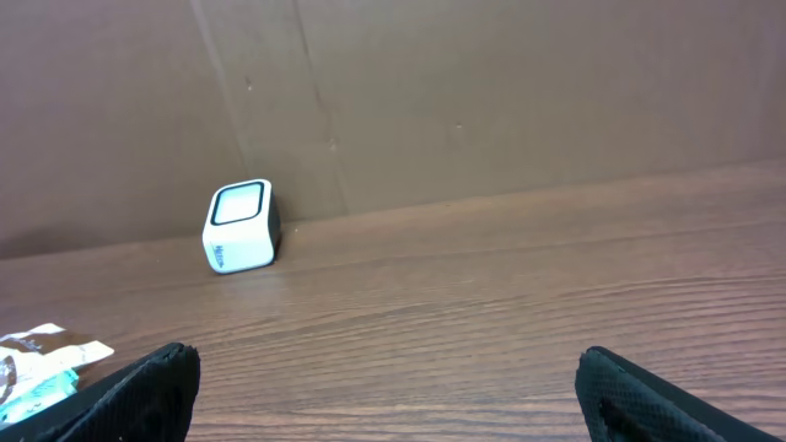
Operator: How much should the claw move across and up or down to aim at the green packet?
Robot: Left 28.6 centimeters, down 20.1 centimeters.
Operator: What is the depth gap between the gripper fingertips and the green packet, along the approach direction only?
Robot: 17.3 centimeters.
